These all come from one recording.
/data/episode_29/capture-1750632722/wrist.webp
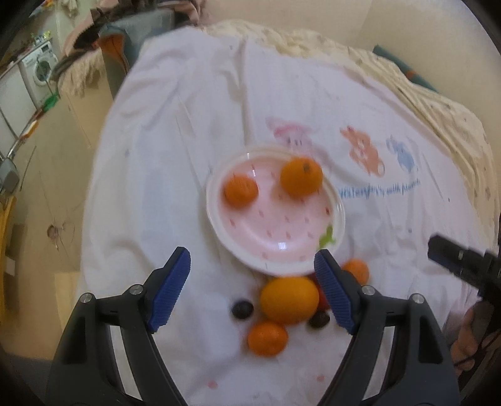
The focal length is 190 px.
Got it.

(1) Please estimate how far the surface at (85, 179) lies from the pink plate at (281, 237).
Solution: Approximately 1.048 meters.
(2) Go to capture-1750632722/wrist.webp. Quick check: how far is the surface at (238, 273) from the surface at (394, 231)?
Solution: Approximately 0.292 meters.
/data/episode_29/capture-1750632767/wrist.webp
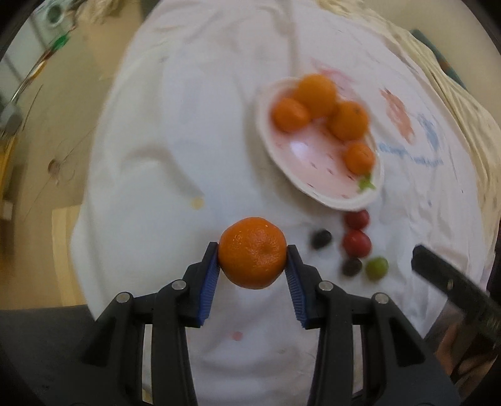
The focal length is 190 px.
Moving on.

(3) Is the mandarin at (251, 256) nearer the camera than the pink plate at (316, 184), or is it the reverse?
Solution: The mandarin.
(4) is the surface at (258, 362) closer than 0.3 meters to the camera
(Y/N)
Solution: Y.
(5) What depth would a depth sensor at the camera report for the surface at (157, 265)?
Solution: Approximately 0.138 meters.
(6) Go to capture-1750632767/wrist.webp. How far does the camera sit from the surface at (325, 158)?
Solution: Approximately 0.237 meters.
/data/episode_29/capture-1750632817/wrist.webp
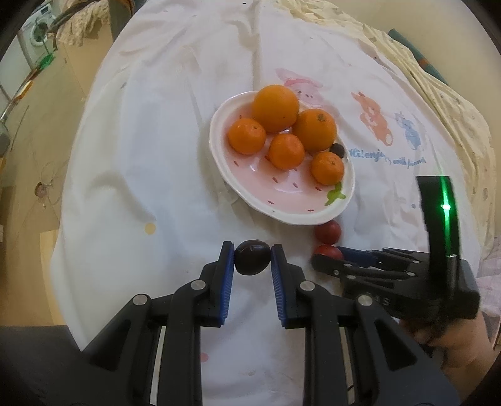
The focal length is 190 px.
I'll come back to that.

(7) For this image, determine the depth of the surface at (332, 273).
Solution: Approximately 0.168 meters.
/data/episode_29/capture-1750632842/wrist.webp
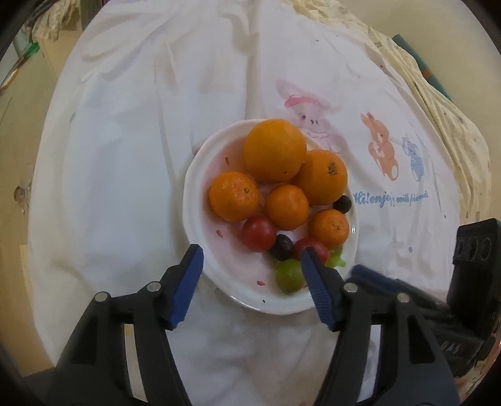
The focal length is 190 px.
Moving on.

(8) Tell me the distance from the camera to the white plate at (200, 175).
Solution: Approximately 0.158 meters.
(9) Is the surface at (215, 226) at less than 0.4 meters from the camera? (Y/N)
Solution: Y.
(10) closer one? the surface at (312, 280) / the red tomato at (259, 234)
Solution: The surface at (312, 280).
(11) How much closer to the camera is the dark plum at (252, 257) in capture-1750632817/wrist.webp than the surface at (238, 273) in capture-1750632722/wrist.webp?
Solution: 0.094 meters.
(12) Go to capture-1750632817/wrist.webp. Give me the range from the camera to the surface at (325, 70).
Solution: Approximately 0.333 meters.
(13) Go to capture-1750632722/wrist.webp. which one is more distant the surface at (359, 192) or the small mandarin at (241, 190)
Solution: The surface at (359, 192).
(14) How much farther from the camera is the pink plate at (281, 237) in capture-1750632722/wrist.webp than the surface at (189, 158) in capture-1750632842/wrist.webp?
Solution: 0.090 meters.
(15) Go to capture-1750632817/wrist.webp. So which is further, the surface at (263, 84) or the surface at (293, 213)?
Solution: The surface at (263, 84).
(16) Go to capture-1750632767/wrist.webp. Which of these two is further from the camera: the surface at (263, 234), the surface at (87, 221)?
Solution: The surface at (87, 221).
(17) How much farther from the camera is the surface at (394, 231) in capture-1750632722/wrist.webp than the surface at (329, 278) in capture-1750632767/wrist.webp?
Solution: 0.092 meters.
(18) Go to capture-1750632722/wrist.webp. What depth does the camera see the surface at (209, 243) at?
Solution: Approximately 0.220 meters.
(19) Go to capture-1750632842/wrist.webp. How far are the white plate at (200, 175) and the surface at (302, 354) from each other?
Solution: Approximately 0.220 meters.
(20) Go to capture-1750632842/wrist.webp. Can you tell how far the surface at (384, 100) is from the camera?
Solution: Approximately 0.362 meters.
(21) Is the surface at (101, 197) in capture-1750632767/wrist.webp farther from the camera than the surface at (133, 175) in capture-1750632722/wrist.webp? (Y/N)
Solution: N.
